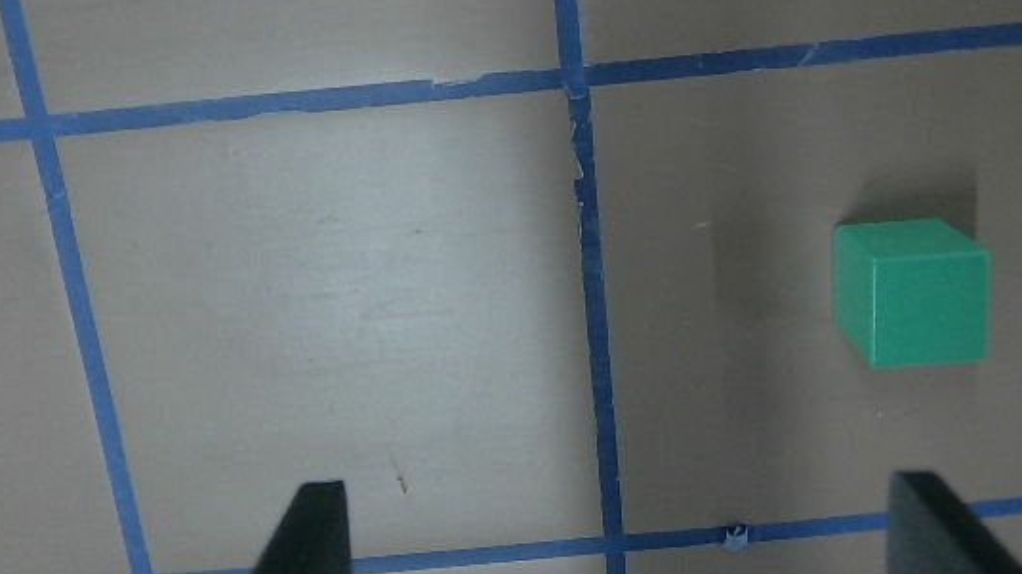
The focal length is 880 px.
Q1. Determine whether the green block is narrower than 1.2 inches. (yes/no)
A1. no

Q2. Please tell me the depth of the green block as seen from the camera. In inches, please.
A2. approx. 14.2 inches

